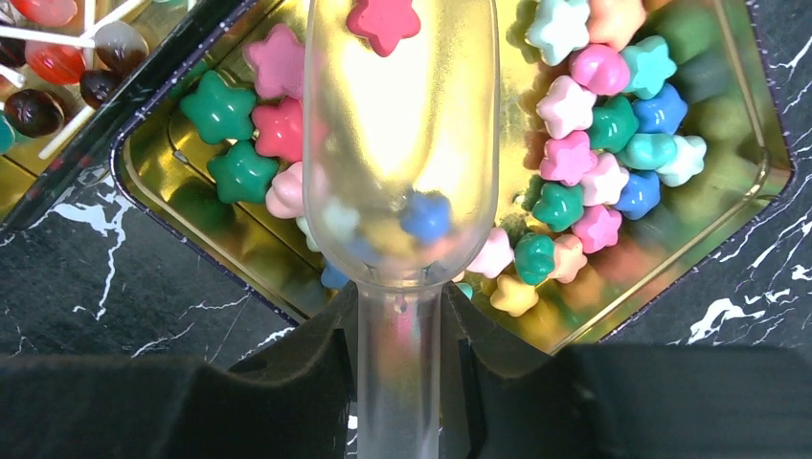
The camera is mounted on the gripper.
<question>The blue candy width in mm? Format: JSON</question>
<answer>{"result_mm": 15}</answer>
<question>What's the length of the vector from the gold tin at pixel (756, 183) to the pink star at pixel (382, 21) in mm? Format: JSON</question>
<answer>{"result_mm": 161}</answer>
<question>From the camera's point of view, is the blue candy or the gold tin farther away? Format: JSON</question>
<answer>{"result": "gold tin"}</answer>
